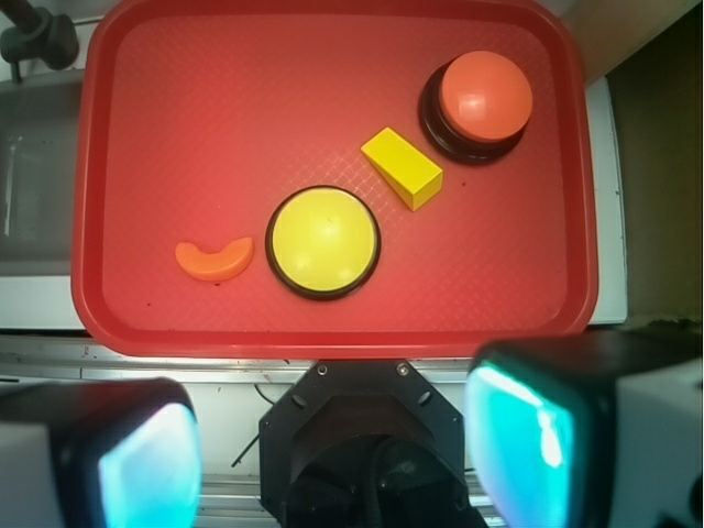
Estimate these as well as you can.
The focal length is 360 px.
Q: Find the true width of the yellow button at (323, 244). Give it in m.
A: 0.079 metres
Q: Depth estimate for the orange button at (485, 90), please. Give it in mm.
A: 249 millimetres
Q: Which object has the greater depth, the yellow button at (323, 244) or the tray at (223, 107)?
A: The tray
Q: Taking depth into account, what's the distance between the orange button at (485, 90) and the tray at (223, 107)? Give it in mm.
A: 199 millimetres
